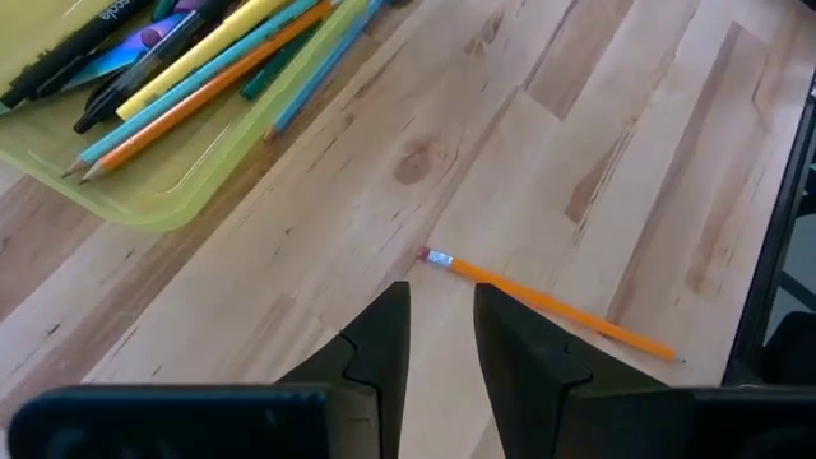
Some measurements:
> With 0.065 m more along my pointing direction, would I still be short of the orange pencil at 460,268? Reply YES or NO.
YES
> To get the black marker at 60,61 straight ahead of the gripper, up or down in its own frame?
up
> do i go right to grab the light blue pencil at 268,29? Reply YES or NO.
NO
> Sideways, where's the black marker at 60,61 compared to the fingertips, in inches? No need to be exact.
left by 7 in
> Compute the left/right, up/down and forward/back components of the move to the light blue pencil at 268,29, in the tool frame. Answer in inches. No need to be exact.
left by 4 in, then up by 3 in, then forward by 6 in
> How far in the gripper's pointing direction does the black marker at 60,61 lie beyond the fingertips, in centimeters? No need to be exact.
13 cm
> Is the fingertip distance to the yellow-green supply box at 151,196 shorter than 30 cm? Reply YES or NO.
YES
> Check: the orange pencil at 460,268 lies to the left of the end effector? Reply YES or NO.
NO
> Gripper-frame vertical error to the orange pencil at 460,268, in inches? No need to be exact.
down by 2 in
